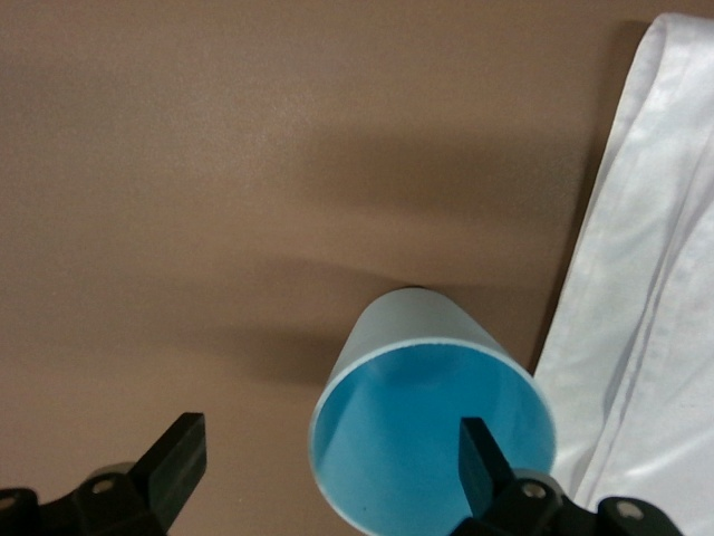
What is the two-direction offset between the gripper axis and the cup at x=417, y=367, in mm?
Answer: 39 mm to the right; 10 mm up.
To get my fingers lined up with the cloth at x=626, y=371, which way and how far do I move sideways, in mm?
Answer: 140 mm to the right.
In its own camera frame, must the tool tip rise or drop to point straight at the cloth?
Answer: Up.
